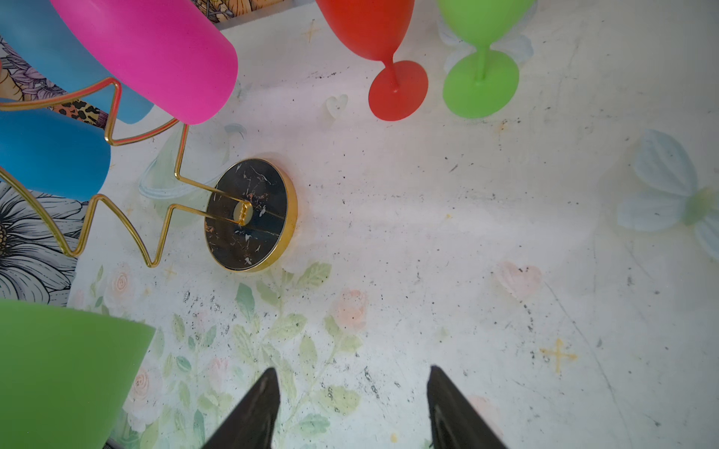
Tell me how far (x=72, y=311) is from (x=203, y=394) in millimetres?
321

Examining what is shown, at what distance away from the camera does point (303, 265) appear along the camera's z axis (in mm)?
331

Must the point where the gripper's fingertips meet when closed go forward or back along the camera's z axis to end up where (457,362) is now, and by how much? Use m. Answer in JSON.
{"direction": "forward", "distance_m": 0.155}

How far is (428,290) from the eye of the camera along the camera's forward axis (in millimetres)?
269

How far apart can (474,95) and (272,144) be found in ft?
0.92

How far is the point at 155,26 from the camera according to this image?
0.544ft

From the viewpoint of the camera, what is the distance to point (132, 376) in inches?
5.01

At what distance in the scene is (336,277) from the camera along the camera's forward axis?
1.020 feet

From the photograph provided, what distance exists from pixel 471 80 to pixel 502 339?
0.852ft

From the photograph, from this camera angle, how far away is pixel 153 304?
434 mm

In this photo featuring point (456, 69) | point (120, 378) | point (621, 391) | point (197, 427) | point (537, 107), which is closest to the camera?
point (120, 378)

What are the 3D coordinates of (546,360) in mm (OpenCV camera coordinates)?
(173, 102, 223)

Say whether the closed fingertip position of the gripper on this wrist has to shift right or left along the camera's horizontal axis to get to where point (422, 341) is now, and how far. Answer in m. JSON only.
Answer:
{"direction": "right", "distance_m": 0.075}

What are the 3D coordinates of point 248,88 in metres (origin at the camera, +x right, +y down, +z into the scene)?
(-0.173, -0.235, 0.422)

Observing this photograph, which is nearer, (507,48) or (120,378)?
(120,378)

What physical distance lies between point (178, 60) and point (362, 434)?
36.0 centimetres

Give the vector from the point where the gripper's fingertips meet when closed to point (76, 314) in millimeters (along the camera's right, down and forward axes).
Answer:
(-123, -18, 19)

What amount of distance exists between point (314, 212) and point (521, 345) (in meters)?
0.26

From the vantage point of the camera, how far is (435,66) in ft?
0.99

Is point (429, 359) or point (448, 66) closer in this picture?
point (429, 359)

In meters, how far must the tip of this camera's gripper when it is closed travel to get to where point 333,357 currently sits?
0.22

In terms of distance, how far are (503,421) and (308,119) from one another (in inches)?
15.70

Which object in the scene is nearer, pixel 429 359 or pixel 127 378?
pixel 127 378

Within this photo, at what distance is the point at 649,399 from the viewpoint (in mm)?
196

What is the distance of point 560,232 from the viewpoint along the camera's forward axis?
233 millimetres

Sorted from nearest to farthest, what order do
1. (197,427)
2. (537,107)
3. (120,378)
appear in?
(120,378)
(537,107)
(197,427)

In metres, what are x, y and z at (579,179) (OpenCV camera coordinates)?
(0.211, -0.051, 0.233)
